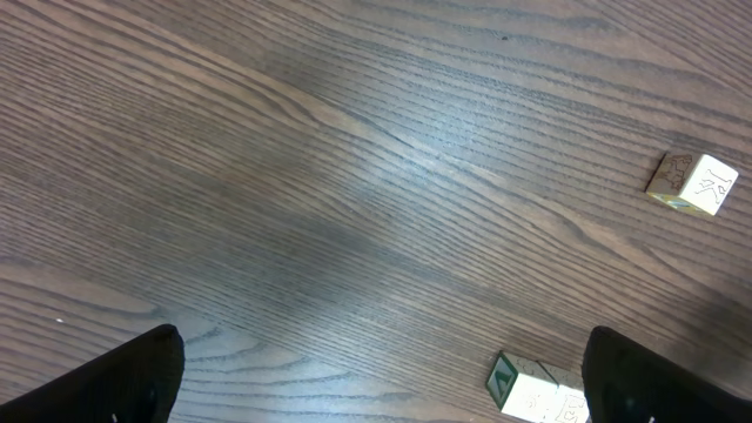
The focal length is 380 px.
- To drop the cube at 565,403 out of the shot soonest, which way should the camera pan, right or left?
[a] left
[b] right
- a
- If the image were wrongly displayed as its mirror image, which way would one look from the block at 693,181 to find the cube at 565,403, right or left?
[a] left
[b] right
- b
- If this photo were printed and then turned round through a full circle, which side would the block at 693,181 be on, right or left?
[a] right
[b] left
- a
